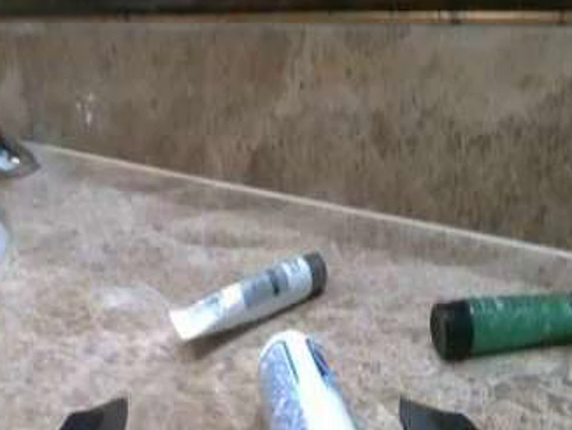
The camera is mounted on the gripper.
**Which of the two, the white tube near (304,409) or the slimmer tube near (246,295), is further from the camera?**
slimmer tube

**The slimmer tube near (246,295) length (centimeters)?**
11.2

